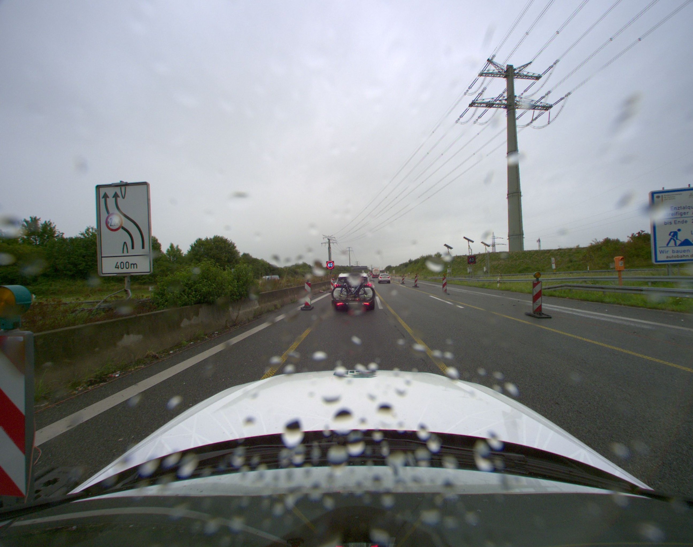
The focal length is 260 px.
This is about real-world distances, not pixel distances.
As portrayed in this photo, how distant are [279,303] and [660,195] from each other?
867 inches

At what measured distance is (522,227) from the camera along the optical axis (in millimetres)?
72479

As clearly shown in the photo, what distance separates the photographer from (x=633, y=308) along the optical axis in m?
9.85

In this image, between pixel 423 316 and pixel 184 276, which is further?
pixel 423 316

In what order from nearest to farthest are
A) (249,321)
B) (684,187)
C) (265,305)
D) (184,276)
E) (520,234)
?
(184,276)
(249,321)
(265,305)
(684,187)
(520,234)

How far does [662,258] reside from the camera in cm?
1487

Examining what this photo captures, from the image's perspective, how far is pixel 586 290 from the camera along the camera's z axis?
13.8 metres

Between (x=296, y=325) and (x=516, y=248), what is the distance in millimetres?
81535

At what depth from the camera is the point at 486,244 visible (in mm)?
43609

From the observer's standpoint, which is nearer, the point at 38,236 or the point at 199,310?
the point at 199,310

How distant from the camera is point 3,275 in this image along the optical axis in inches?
1420

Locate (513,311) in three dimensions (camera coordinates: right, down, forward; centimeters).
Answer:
(594, 144, 951)

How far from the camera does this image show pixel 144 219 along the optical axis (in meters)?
5.77

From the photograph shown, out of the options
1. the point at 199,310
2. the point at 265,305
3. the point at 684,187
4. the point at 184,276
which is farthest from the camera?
the point at 684,187

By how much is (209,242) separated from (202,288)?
65006mm

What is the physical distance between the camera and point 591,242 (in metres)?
51.0

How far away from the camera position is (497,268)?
197 ft

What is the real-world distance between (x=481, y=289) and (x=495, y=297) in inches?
331

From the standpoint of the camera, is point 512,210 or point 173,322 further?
point 512,210

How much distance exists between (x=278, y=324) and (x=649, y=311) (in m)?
13.0

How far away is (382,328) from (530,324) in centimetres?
420

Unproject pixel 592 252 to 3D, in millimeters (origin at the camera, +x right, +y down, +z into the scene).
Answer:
(45170, -3651, 48581)

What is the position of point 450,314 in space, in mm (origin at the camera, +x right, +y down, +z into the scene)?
(3499, 1498, 9182)
